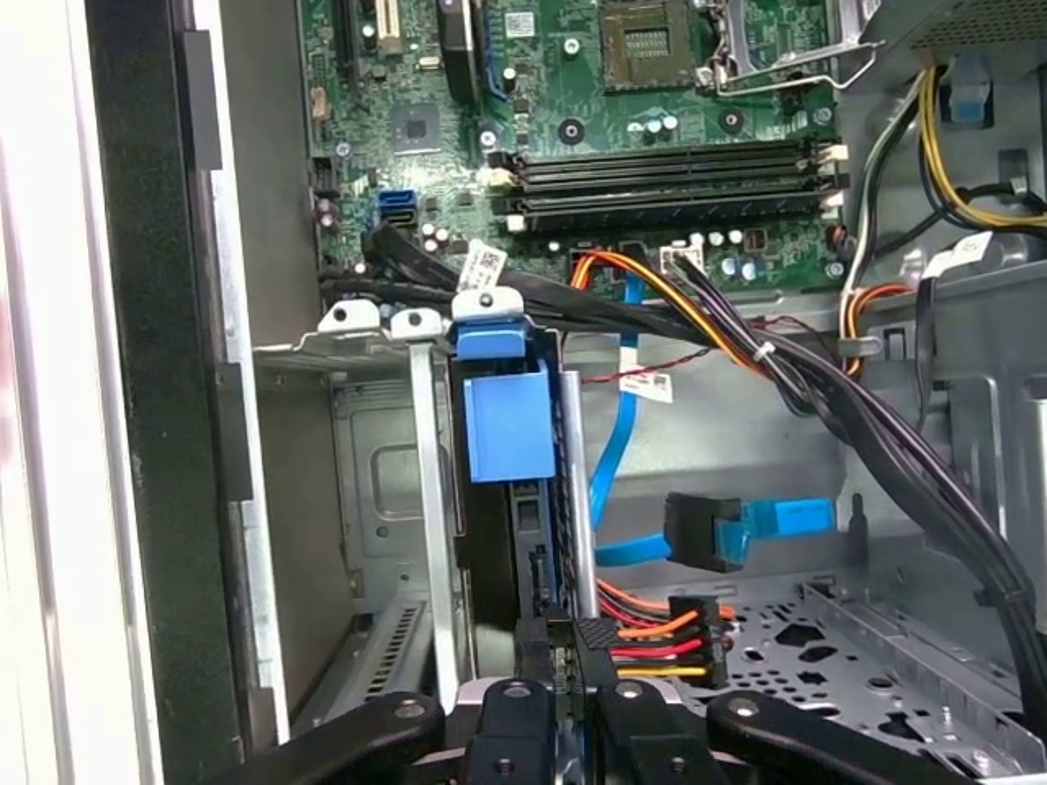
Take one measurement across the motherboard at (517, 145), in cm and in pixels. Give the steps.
True size ~ 23.9 cm
Edges: (310, 145), (838, 145)
Size in pixels = 838 - 310 = 528 px
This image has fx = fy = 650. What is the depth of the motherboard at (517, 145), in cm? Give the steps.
Depth = focal length * true size / size in pixels = 650 * 23.9 / 528 = 29.4 cm
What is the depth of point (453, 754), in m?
0.105
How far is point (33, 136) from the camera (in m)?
0.311
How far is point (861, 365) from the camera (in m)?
0.278
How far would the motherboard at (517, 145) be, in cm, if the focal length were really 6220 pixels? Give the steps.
Depth = focal length * true size / size in pixels = 6220 * 23.9 / 528 = 281.5 cm
